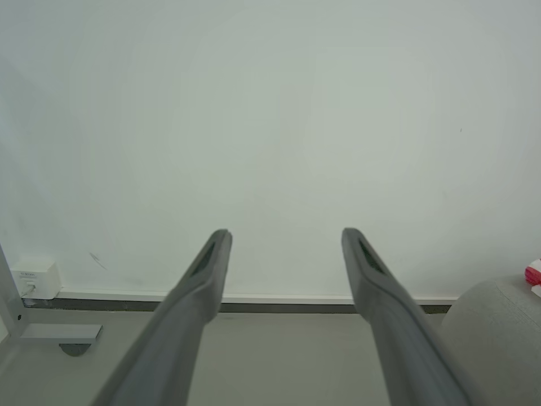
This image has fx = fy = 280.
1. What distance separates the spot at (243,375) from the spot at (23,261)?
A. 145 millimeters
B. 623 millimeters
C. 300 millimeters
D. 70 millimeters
B
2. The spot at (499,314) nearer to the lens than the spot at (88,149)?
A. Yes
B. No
A
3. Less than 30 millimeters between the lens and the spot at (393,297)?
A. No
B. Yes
A
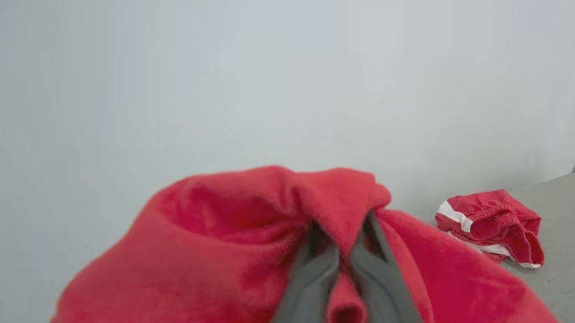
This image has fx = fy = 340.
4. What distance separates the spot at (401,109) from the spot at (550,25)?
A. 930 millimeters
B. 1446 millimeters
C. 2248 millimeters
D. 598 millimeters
D
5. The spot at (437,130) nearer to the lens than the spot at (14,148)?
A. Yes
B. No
B
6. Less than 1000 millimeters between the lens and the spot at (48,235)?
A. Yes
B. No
A
